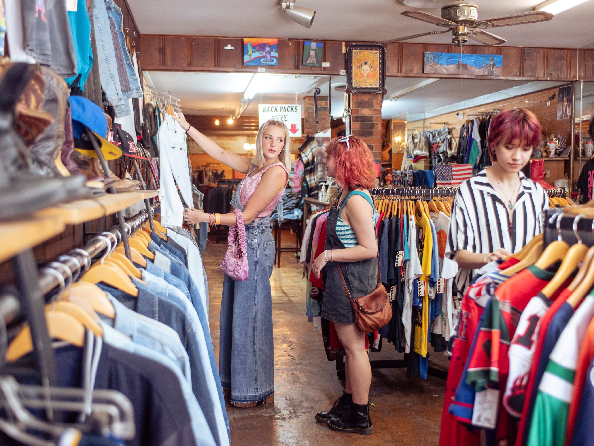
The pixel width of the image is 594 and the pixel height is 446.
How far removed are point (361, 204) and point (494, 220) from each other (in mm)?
659

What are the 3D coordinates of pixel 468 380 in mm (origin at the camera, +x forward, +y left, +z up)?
(1015, -359, -329)

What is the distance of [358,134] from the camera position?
5.64 meters

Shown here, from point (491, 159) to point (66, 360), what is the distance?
72.9 inches

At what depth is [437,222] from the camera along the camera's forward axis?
10.3ft

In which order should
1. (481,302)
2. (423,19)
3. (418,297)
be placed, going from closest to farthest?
(481,302) < (418,297) < (423,19)

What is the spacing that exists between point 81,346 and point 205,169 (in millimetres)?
12675

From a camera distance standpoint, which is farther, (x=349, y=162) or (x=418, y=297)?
(x=418, y=297)

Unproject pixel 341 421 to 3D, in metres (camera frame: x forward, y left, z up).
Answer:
(2.68, -0.25, -1.10)

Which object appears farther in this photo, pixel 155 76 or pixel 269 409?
pixel 155 76

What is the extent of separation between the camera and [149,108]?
3499 mm

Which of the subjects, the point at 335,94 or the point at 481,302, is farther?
the point at 335,94

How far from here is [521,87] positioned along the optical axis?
20.5ft

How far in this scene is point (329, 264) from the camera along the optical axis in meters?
2.56

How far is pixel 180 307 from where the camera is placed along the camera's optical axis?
46.7 inches

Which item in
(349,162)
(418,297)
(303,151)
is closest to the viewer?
(349,162)

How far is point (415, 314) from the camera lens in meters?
3.08

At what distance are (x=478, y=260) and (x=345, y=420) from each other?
1.35 m

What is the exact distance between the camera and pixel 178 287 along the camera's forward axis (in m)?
1.49

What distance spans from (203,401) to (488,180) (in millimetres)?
1509

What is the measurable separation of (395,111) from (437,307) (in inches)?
193

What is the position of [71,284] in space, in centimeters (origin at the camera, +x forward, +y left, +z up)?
(104, 49, -13)

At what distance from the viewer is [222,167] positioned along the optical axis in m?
15.7
